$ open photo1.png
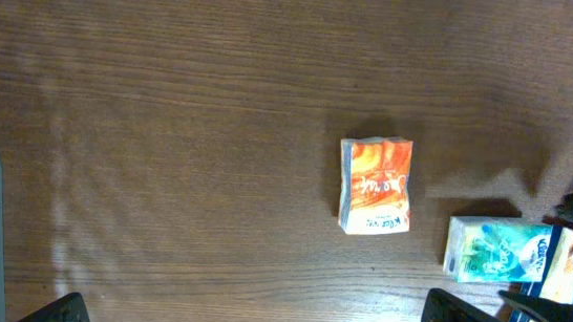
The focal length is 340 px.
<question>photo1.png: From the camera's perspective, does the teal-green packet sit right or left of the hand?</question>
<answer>right</answer>
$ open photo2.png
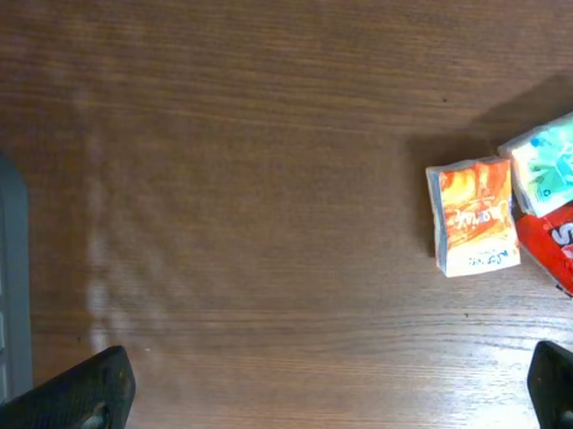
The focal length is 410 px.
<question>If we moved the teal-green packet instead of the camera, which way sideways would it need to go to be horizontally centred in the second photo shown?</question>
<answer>left</answer>
